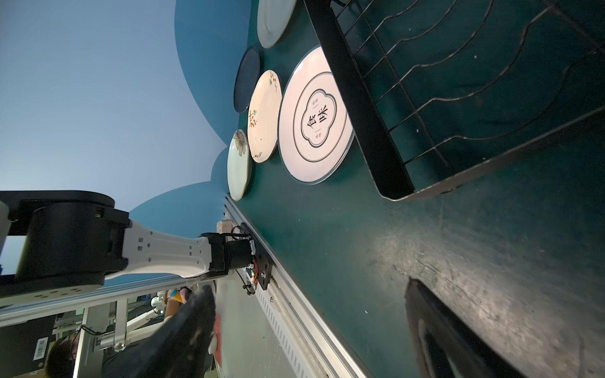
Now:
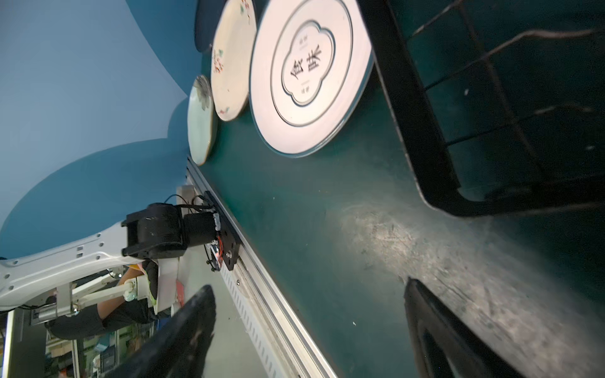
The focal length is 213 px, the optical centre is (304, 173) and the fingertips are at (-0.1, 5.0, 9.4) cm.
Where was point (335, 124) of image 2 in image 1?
[339, 157]
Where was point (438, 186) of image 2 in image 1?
[392, 184]
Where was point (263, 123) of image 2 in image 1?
[288, 161]
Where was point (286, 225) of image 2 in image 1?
[309, 241]
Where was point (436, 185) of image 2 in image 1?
[391, 183]
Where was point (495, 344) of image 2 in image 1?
[458, 300]
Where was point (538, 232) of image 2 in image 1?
[468, 213]
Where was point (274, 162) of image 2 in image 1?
[298, 191]
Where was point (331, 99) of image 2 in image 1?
[336, 141]
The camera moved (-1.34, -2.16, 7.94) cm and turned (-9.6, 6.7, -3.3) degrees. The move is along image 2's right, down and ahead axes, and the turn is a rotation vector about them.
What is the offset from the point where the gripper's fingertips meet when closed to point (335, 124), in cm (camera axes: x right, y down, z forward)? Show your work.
In image 1: (339, 157)
Lens distortion: small
Corrected for the turn = (339, 157) rotated by (9.6, -6.7, 3.3) degrees = (316, 122)
Shift in x = 316 − 335 = -19 px
Pixels from centre = 316 − 304 = 12 px
Depth = (focal length × move right − pixels from centre × move ahead) / shift = (213 × (-1.34) − 12 × 7.94) / (-19) = (-285.42 − 95.28) / (-19) = -380.7 / (-19) = 20.0 cm
Right of the camera ≈ 2.9 cm
Down from the camera ≈ -4.3 cm
Offset = (right, down, depth) − fingertips = (2.9, -4.3, 20.0) − (-0.1, 5.0, 9.4) = (3.0, -9.3, 10.6) cm
Between the fingers? no
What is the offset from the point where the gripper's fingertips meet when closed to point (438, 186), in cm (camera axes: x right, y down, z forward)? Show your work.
In image 1: (392, 184)
Lens distortion: small
Corrected for the turn = (392, 184) rotated by (9.6, -6.7, 3.3) degrees = (365, 153)
Shift in x = 365 − 438 = -73 px
Pixels from centre = 365 − 304 = 61 px
Depth = (focal length × move right − pixels from centre × move ahead) / shift = (213 × (-1.34) − 61 × 7.94) / (-73) = (-285.42 − 484.34) / (-73) = -769.76 / (-73) = 10.5 cm
Right of the camera = (x − centre x) × depth / focal length = (438 − 304) × 10.5 / 213 = 6.6 cm
Down from the camera = (y − centre y) × depth / focal length = (186 − 173) × 10.5 / 213 = 0.6 cm
Offset = (right, down, depth) − fingertips = (6.6, 0.6, 10.5) − (-0.1, 5.0, 9.4) = (6.7, -4.4, 1.1) cm
Between the fingers? no
